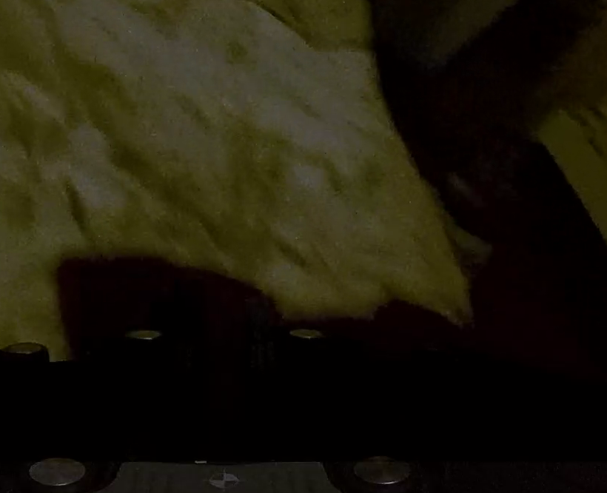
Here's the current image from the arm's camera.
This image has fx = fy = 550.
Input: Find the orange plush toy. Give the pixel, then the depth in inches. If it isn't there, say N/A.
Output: N/A
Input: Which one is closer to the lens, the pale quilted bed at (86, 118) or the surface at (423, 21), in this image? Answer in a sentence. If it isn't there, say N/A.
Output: The closer one is the pale quilted bed at (86, 118).
